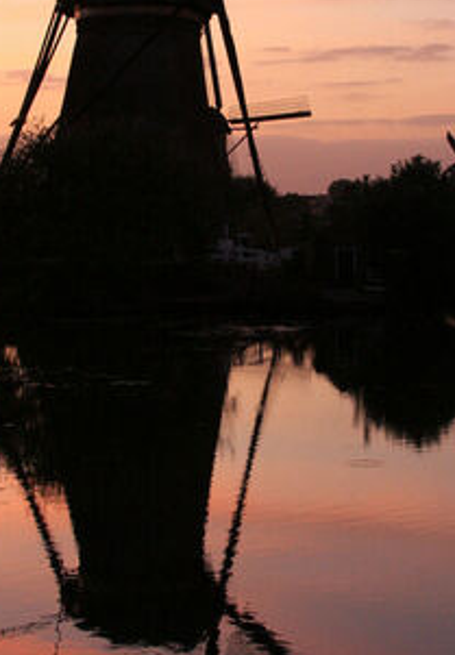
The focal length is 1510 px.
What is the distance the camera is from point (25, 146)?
1510 inches

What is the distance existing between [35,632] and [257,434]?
883cm

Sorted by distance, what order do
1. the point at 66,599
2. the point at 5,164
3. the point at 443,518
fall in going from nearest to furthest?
1. the point at 66,599
2. the point at 443,518
3. the point at 5,164

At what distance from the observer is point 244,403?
72.4 ft

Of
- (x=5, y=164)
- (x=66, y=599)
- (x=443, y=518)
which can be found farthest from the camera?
(x=5, y=164)

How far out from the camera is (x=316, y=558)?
1243 centimetres

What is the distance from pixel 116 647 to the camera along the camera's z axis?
397 inches

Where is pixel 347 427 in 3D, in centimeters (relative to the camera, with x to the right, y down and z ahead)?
(157, 131, 1977)

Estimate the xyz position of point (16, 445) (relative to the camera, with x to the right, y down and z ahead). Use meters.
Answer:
(-2.52, 1.40, 18.28)

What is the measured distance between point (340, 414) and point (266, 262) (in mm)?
19874

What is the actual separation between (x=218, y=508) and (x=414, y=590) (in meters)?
3.46

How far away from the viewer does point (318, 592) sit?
1129cm

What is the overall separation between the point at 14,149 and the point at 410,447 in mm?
23868

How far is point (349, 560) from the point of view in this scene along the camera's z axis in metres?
12.3

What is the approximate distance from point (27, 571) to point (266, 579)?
1.90m

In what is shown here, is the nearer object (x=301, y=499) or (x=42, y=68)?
(x=301, y=499)

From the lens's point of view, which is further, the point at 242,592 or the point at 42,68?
the point at 42,68

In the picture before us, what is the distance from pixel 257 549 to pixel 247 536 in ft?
1.58

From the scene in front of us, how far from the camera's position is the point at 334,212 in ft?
142

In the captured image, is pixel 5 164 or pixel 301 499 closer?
pixel 301 499

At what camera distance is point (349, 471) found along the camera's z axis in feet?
53.9

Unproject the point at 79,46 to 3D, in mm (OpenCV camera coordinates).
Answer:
(-4095, -7769, 41731)

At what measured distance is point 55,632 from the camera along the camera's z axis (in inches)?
411
